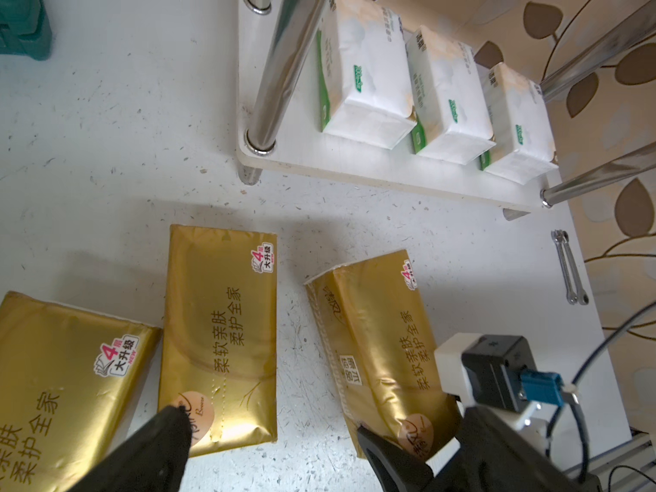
1. What distance lies between the white pack at (366,99) and the tips of the gripper? A rough figure will do.
26 cm
